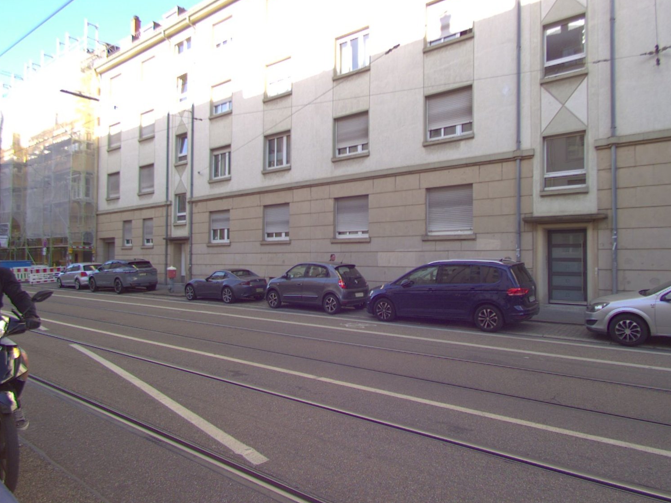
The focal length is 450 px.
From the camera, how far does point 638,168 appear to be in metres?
11.9

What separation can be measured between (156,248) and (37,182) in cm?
1428

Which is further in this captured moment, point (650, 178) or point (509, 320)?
point (650, 178)

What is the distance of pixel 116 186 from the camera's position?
29.8m

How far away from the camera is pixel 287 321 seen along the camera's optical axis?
11.4m

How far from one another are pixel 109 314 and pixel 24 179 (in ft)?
105

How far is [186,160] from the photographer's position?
2672cm

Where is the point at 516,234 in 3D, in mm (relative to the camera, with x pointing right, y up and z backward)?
(5568, 511, -13814)

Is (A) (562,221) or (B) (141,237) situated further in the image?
(B) (141,237)

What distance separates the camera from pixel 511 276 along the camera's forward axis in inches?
401

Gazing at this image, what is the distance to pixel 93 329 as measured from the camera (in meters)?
9.41

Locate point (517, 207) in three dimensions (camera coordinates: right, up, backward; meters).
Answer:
(5.57, 1.33, -13.79)

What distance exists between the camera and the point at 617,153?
1221 centimetres

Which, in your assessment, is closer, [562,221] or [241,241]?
[562,221]

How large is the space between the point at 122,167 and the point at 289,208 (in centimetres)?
1557

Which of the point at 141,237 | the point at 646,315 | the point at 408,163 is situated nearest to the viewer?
the point at 646,315

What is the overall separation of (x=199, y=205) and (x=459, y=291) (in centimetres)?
1689

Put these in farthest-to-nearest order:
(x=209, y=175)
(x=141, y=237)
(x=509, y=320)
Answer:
(x=141, y=237), (x=209, y=175), (x=509, y=320)

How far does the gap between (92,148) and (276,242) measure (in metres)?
20.0

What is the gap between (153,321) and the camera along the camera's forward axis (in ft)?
36.5

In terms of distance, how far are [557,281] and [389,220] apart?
19.4 ft

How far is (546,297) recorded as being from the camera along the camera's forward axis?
1338 centimetres

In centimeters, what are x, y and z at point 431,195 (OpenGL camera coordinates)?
(337, 194, -1573)
